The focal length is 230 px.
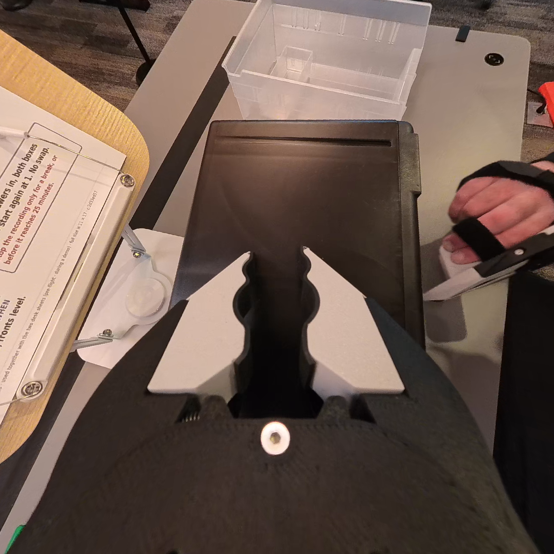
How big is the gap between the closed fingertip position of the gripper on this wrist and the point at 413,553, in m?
0.131

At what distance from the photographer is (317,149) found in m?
0.175

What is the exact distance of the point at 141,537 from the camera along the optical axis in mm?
38

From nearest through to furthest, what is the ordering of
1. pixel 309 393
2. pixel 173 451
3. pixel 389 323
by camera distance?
pixel 173 451
pixel 389 323
pixel 309 393

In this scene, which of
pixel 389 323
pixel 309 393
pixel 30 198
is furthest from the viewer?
pixel 30 198

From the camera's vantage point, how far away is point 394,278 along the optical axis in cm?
14.5

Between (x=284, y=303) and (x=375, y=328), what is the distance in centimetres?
7.1

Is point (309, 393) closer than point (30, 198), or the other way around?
point (309, 393)

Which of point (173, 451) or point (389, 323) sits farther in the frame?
point (389, 323)

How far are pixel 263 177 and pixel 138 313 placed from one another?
0.308 metres

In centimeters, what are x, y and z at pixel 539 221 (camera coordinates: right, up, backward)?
(24.7, 5.2, -21.8)

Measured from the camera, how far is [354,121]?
0.590ft

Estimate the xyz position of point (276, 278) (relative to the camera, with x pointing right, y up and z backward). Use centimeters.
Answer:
(0.0, -0.1, -14.9)

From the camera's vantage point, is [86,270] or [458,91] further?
[458,91]

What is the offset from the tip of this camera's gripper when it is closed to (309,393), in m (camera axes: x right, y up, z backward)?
(0.018, -0.082, 0.020)

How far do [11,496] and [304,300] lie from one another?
0.513 m

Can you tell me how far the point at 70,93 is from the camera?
8.55 inches

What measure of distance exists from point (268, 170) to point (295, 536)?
0.596 ft

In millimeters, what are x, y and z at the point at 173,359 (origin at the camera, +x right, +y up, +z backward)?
(-31, -25, -70)

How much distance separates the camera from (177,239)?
1.309 ft

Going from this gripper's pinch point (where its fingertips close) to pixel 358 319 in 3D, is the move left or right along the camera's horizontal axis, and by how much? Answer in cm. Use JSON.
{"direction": "right", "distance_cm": 3.0}

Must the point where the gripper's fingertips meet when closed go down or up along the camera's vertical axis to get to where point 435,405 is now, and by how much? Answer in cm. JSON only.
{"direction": "down", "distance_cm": 4.8}

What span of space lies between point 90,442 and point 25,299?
0.697 ft

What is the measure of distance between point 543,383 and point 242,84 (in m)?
0.621

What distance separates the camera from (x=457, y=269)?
26.5 cm

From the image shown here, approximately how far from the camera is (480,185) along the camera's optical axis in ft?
0.798

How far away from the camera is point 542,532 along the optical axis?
0.270 m
